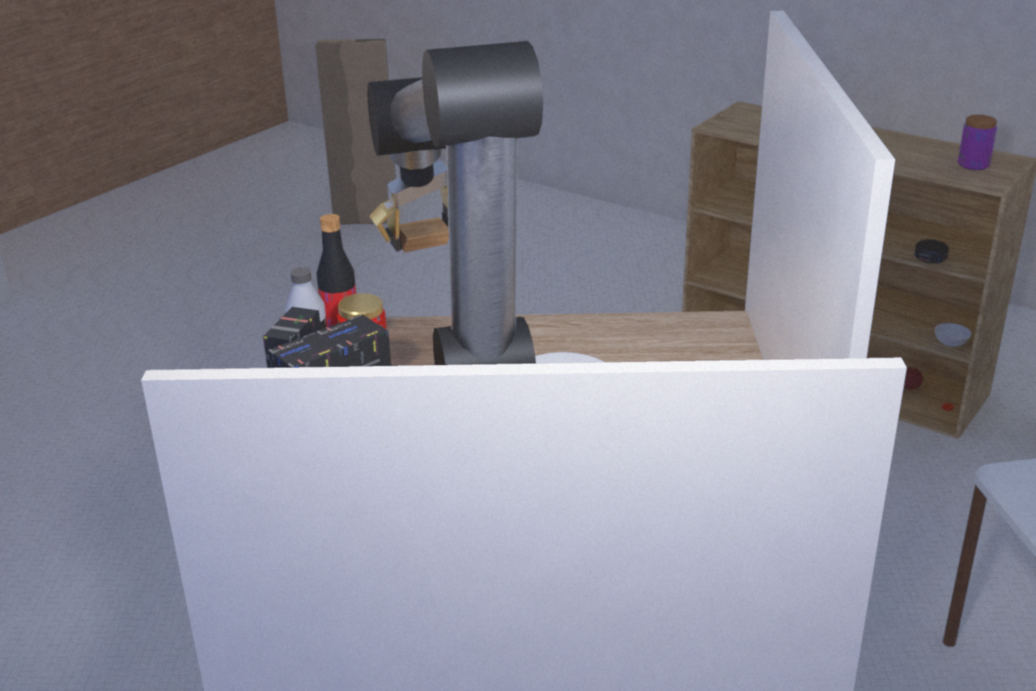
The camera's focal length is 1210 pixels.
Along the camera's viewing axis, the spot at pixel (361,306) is 186 cm out.
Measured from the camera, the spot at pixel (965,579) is 256 cm away.
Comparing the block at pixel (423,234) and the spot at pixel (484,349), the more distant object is the block at pixel (423,234).
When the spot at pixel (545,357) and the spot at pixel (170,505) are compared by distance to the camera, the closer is the spot at pixel (170,505).
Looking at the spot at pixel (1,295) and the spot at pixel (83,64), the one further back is the spot at pixel (83,64).
